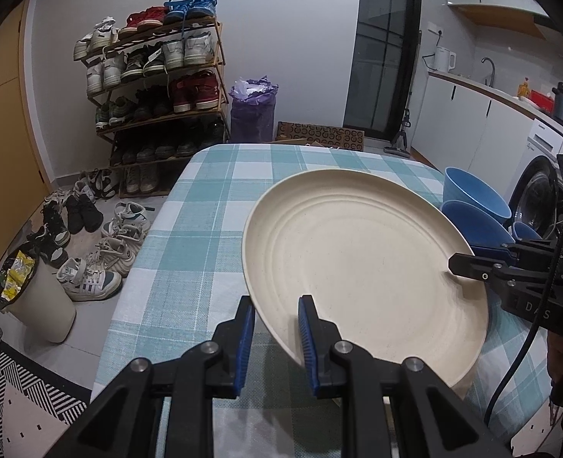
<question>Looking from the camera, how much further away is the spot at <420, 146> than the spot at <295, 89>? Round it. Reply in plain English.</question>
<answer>In this image, the spot at <420, 146> is behind the spot at <295, 89> by roughly 27 inches.</answer>
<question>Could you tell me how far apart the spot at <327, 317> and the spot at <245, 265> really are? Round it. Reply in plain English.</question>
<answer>Measured point to point, the spot at <327, 317> and the spot at <245, 265> are 2 inches apart.</answer>
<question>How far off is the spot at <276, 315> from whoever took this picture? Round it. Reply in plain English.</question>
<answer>In camera coordinates, the spot at <276, 315> has a depth of 5 inches.</answer>
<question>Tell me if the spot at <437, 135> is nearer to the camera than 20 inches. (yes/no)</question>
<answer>No.</answer>
